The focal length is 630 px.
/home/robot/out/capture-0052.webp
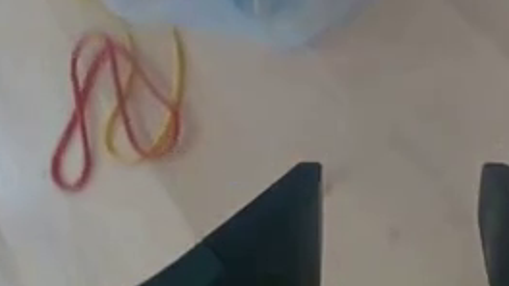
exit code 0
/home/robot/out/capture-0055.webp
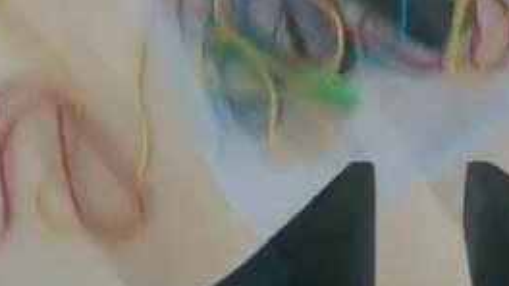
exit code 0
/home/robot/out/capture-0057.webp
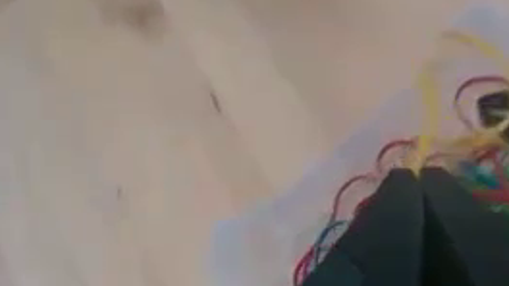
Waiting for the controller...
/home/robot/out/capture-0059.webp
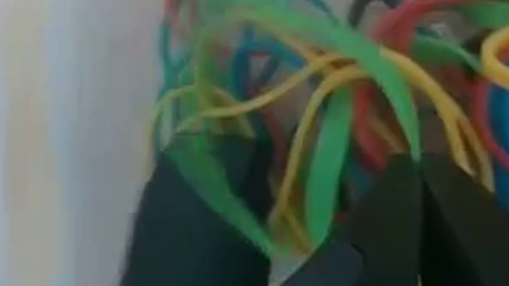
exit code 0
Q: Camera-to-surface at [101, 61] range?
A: 0.176 m
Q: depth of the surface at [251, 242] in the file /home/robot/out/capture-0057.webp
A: 0.392 m
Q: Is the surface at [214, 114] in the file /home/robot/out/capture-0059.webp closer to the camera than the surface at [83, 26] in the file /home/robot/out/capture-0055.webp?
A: yes
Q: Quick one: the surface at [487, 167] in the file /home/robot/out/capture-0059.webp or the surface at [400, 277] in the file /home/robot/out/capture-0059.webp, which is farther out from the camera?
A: the surface at [487, 167] in the file /home/robot/out/capture-0059.webp
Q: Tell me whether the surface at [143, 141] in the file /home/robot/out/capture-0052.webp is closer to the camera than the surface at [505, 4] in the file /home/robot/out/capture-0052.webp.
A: no
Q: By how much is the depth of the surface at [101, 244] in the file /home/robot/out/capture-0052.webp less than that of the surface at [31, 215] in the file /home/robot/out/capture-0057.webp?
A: 0.158 m
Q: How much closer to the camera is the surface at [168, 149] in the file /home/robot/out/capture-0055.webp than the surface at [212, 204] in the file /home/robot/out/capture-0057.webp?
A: 0.119 m
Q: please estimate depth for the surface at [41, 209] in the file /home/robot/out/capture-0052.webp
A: 0.330 m
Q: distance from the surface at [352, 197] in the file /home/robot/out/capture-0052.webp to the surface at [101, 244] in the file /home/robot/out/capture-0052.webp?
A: 0.128 m
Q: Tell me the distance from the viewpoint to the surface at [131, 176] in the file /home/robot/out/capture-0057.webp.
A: 0.435 m
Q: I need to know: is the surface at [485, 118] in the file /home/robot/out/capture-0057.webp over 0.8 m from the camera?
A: no
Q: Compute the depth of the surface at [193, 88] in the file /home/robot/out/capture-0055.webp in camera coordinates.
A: 0.286 m
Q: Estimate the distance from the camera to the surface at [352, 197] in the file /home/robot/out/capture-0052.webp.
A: 0.235 m
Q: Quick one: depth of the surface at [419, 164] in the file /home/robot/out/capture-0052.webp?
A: 0.220 m
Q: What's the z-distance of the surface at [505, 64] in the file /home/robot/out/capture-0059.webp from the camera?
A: 0.127 m
